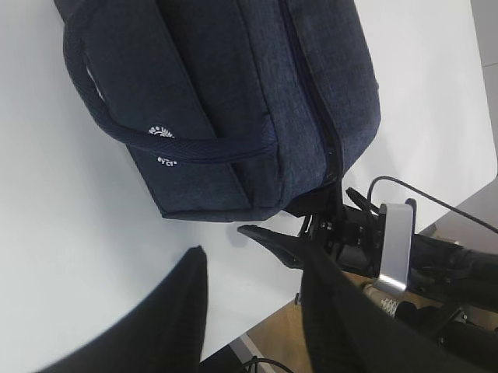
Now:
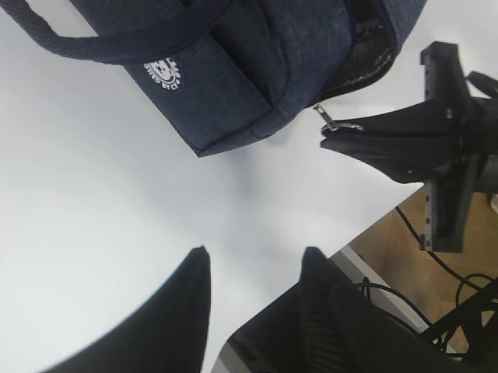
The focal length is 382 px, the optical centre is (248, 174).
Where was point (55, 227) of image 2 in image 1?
[4, 262]
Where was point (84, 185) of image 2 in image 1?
[46, 225]
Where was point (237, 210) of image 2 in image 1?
hidden
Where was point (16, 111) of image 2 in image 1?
[1, 141]
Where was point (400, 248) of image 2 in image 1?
[281, 332]
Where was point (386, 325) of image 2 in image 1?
on the gripper
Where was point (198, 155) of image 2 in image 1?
[163, 216]
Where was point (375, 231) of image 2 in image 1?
hidden
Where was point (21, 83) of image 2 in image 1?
[14, 117]
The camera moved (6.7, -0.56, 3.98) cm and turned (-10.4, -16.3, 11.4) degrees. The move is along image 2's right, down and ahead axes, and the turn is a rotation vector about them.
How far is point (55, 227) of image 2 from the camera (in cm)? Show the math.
Match in image 1: (4, 262)
Lens distortion: small
Corrected for the turn = (4, 262) rotated by (10.4, 16.3, -11.4) degrees = (153, 215)
Disparity in x = 153 - 55 = 98 px
Pixels from centre = 153 - 248 = -95 px
Depth = (focal length · move right - pixels from centre · move ahead) / disparity = (382 · 6.7 - (-95) · 3.98) / 98 = (2559.4 - (-378.1)) / 98 = 2937.5 / 98 = 30.0 cm
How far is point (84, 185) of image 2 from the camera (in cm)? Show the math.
Match in image 1: (46, 225)
Lens distortion: small
Corrected for the turn = (46, 225) rotated by (10.4, 16.3, -11.4) degrees = (177, 178)
Disparity in x = 177 - 84 = 93 px
Pixels from centre = 177 - 248 = -71 px
Depth = (focal length · move right - pixels from centre · move ahead) / disparity = (382 · 6.7 - (-71) · 3.98) / 93 = (2559.4 - (-282.58)) / 93 = 2841.98 / 93 = 30.6 cm
